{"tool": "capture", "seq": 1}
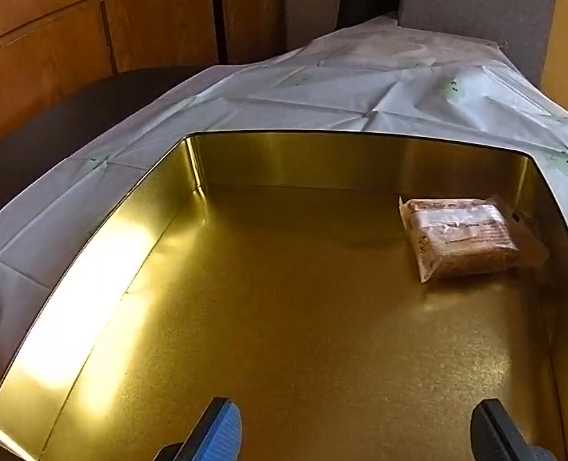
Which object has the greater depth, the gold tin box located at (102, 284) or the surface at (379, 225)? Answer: The surface at (379, 225)
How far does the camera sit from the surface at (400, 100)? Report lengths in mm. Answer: About 474 mm
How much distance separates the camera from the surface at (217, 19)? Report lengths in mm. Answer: About 1124 mm
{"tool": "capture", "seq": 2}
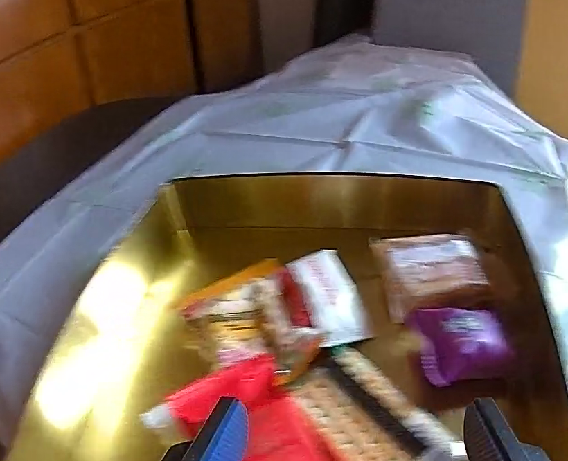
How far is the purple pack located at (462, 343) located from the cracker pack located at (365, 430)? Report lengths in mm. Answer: About 67 mm
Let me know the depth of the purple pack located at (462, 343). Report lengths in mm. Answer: About 199 mm
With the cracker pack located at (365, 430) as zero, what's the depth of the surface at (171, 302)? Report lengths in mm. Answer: About 124 mm
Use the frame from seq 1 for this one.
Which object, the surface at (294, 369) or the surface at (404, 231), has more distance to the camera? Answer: The surface at (404, 231)
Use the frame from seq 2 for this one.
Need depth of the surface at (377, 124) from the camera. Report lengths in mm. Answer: About 499 mm
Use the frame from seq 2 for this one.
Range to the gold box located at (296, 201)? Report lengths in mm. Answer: About 345 mm
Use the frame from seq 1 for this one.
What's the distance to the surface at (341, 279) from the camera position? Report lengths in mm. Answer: About 263 mm
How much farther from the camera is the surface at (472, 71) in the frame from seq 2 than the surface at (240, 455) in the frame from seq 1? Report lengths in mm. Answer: 574 mm
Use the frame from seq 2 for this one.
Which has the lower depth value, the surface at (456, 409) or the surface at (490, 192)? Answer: The surface at (456, 409)
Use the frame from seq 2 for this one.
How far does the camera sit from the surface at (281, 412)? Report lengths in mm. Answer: About 196 mm
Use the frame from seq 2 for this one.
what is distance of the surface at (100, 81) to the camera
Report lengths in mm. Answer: About 892 mm
